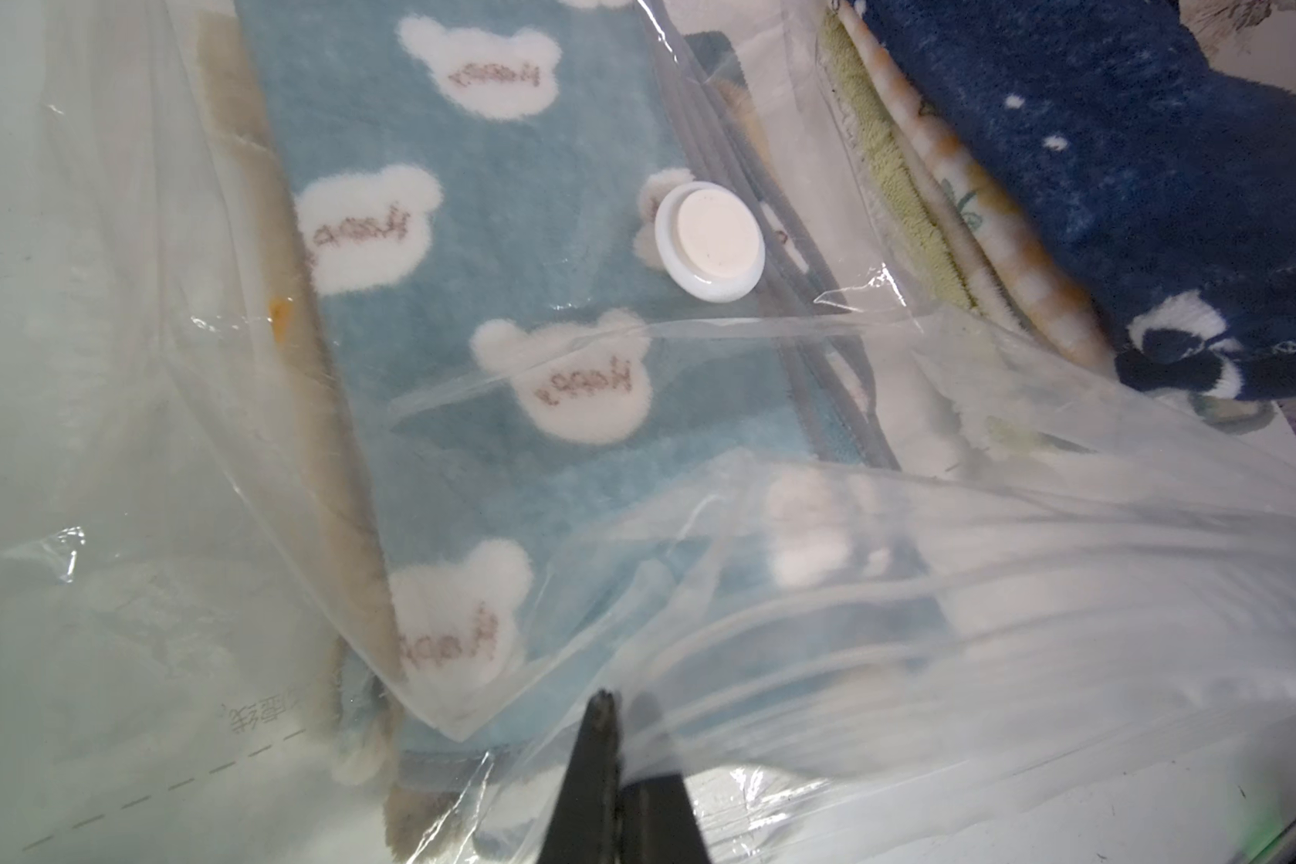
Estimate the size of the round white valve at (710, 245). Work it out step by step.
Physical size ~ 4.5 cm
Edge pixels: (691, 182), (728, 301)
Size in pixels = sqrt((728 - 691)**2 + (301 - 182)**2) = 125 px
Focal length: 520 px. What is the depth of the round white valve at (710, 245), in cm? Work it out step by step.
Depth = focal length * physical size / size in pixels = 520 * 4.5 / 125 = 18.7 cm
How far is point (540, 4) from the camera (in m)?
0.196
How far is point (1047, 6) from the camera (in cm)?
30.4
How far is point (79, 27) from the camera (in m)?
0.233
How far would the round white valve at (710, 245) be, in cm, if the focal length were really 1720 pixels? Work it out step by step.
Depth = focal length * physical size / size in pixels = 1720 * 4.5 / 125 = 61.9 cm
